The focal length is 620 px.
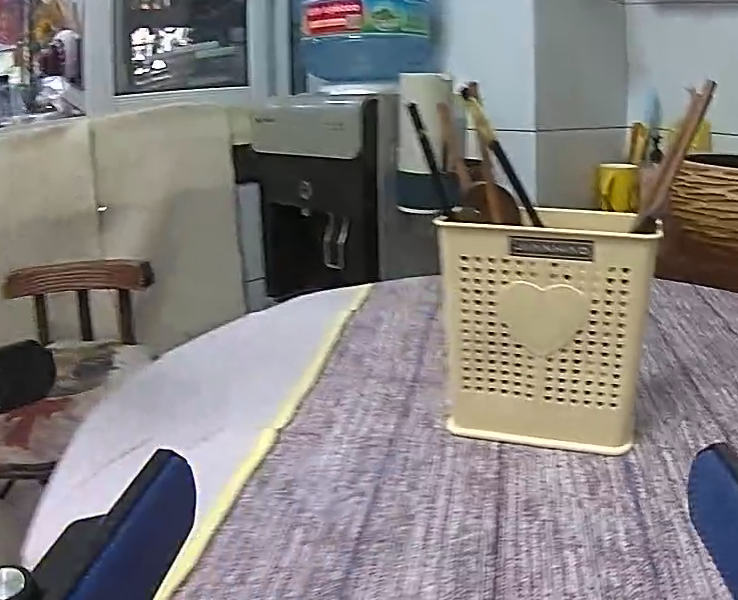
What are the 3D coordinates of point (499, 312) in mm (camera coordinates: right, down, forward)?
(83, 8, 384)

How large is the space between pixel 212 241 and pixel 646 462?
3.250 feet

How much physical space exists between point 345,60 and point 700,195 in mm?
655

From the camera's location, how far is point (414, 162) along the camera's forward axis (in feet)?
3.244

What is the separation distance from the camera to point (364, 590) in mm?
286

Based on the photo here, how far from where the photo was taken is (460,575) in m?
0.291

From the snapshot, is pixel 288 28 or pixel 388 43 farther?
pixel 288 28

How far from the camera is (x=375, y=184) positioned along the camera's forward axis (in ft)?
3.335

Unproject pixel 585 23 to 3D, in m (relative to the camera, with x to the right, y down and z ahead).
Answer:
(0.433, -0.565, 1.107)

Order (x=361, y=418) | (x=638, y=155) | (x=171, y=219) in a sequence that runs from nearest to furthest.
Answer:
(x=361, y=418), (x=171, y=219), (x=638, y=155)

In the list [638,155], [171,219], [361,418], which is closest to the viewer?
[361,418]

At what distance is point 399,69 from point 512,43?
214 millimetres

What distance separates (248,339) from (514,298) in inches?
12.72

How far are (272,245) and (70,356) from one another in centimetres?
49.4

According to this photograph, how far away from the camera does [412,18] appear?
3.376 feet

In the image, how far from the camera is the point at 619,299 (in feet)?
1.145

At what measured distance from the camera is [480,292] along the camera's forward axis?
0.386m

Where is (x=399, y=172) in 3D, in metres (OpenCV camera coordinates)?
(0.050, -0.213, 1.012)

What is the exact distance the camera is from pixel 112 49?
99.5 centimetres

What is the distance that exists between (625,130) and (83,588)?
1436 millimetres

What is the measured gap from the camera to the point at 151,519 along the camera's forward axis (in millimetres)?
95

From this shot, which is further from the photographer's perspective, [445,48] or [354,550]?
[445,48]

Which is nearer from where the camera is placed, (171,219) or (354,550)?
(354,550)
